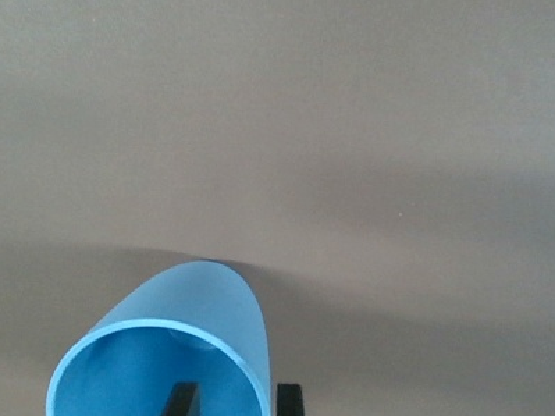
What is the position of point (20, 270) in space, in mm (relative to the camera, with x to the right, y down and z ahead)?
(-136, 33, 282)

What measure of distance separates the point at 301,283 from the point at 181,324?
0.115m

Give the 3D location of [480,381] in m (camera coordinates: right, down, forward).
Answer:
(0.111, 0.095, 0.290)

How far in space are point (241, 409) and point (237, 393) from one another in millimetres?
19

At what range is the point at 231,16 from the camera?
0.830 feet

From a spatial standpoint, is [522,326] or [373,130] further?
[522,326]

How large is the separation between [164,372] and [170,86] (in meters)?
0.140

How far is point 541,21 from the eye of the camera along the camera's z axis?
25.1 cm

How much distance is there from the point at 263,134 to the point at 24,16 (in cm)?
12.6

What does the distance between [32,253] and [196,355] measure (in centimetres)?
10.1

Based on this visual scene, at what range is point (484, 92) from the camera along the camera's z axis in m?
0.258

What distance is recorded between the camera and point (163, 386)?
0.842 feet

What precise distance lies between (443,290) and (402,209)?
49 millimetres

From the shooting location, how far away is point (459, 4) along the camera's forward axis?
250 mm

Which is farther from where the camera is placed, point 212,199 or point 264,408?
point 212,199

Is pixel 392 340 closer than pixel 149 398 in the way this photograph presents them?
No

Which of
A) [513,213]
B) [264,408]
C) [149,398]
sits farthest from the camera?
[513,213]

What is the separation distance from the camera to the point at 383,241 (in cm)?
27.4

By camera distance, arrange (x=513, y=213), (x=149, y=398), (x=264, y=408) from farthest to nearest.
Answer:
(x=513, y=213) > (x=149, y=398) > (x=264, y=408)

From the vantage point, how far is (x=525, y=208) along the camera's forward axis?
26.9cm

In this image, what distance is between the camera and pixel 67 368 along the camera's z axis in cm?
18.2

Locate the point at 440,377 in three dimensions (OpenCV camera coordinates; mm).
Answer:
(89, 93, 290)

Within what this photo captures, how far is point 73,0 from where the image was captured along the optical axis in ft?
0.829
